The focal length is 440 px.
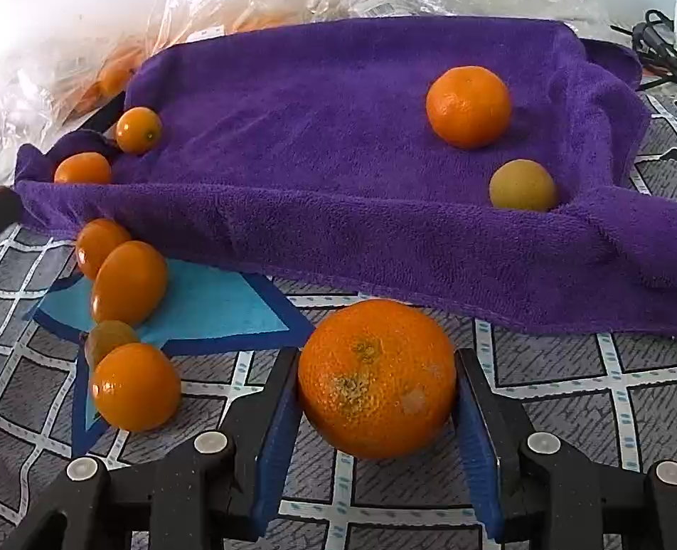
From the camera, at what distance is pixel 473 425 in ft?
0.272

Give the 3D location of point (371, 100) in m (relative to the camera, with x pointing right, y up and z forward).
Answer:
(0.019, 0.108, 0.256)

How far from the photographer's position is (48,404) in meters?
0.156

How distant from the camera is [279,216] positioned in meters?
0.156

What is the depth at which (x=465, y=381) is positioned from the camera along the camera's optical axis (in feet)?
0.317

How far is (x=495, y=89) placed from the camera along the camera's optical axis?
18.0 cm

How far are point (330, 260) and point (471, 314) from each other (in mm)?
54

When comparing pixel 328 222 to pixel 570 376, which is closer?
pixel 570 376

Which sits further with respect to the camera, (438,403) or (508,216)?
(508,216)

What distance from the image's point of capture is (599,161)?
0.453ft

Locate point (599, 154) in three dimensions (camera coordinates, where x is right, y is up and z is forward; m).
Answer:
(0.098, 0.045, 0.140)

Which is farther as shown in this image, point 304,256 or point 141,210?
point 141,210

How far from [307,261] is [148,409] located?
79mm

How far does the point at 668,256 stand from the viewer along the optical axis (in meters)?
0.106

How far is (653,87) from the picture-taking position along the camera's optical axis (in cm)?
22.2

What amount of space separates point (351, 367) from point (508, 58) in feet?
0.804

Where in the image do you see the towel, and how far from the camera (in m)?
(333, 163), 0.218 m

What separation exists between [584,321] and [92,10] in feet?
2.043
